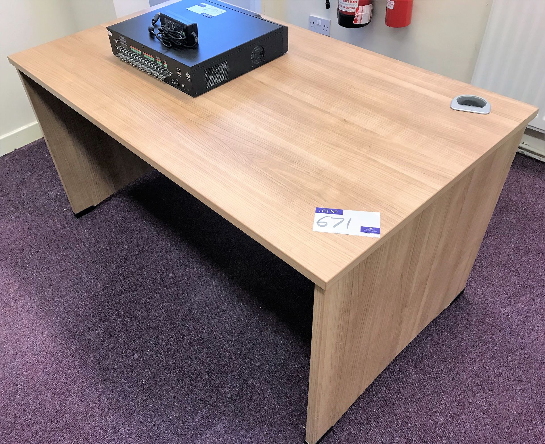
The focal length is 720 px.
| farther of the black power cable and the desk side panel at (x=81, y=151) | the desk side panel |
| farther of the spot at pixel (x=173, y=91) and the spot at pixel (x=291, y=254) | the spot at pixel (x=173, y=91) |
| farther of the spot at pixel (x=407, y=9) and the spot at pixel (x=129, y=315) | the spot at pixel (x=407, y=9) |
